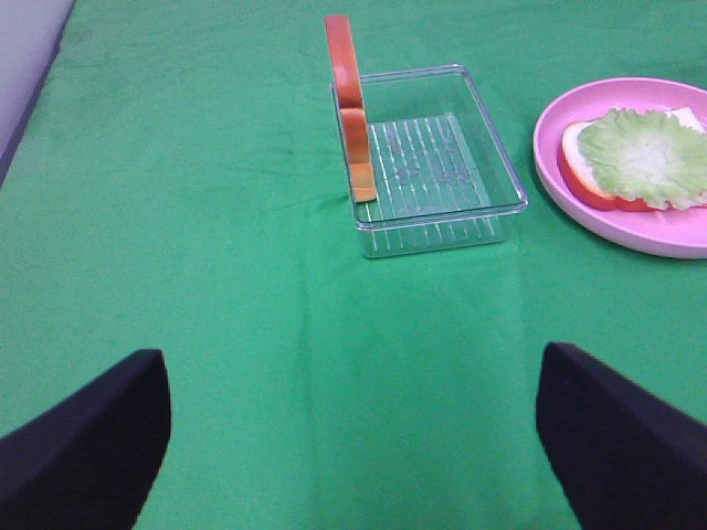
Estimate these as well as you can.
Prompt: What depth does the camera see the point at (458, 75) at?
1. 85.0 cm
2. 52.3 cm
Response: 2. 52.3 cm

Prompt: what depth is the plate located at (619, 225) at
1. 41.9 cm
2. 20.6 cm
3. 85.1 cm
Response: 1. 41.9 cm

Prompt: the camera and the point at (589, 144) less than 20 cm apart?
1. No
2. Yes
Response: 1. No

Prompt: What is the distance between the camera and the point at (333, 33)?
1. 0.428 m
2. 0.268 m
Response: 1. 0.428 m

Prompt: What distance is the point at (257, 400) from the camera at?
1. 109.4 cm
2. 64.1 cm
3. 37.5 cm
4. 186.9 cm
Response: 3. 37.5 cm

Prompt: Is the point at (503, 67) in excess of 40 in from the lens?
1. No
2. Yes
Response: 1. No

